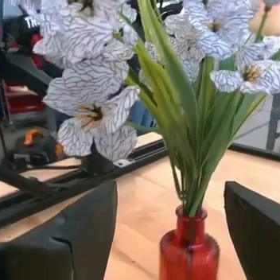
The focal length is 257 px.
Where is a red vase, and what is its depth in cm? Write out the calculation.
Position in the image: (188, 254)
Endpoints: (160, 245), (218, 245)
Apparent span = 218 - 160 = 58 px
Real span: about 5.8 cm
Distance from the camera = focal length * real span / apparent span = 257 * 5.8 / 58 = 25.7 cm
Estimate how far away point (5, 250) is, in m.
0.034
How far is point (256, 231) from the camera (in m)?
0.078
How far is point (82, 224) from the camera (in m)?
0.065
